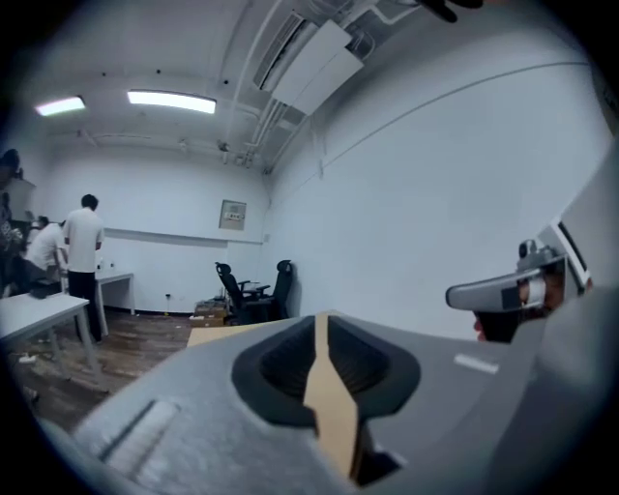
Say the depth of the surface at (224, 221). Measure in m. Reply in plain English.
2.27 m or so.

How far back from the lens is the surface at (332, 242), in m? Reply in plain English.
Approximately 1.21 m.

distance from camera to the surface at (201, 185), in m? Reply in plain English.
That's 2.02 m.

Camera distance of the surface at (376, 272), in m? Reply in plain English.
It's roughly 0.85 m from the lens.

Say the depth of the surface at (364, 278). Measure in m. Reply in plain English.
That's 0.92 m.

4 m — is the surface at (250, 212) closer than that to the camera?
Yes

